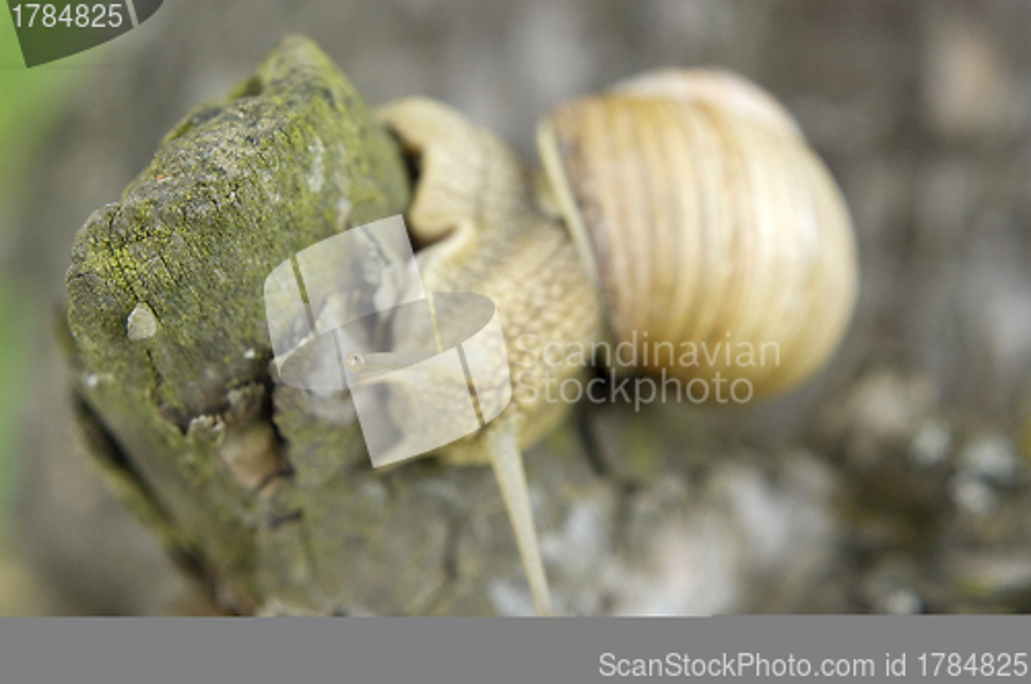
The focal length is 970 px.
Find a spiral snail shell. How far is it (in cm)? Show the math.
Location: (704, 227)
Edges: (601, 95), (815, 367)
Size in pixels = √((815 − 601)² + (367 − 95)²) = 346 px
Actual size ≈ 3.6 cm
Depth = focal length × actual size ÷ size in pixels = 970 × 3.6 ÷ 346 = 10.1 cm
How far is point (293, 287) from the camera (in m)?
0.082
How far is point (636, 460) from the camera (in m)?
0.114
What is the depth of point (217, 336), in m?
0.081
